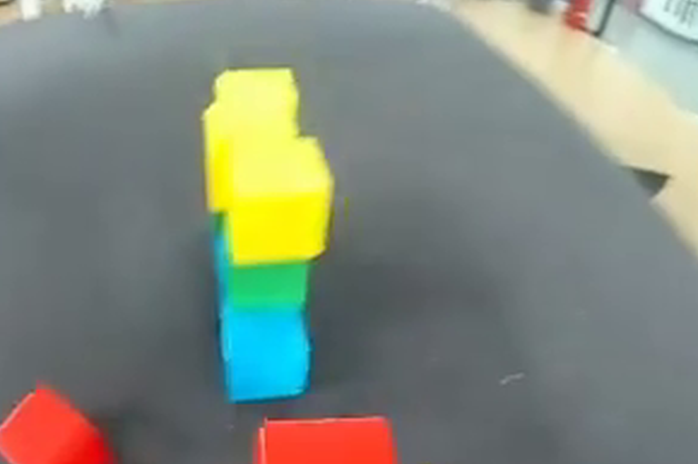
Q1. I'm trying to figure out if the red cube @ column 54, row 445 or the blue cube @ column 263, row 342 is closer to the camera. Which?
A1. the red cube

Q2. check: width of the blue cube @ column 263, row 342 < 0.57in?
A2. no

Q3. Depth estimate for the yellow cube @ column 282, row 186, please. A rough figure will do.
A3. around 6in

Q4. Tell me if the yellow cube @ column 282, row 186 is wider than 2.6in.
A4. no

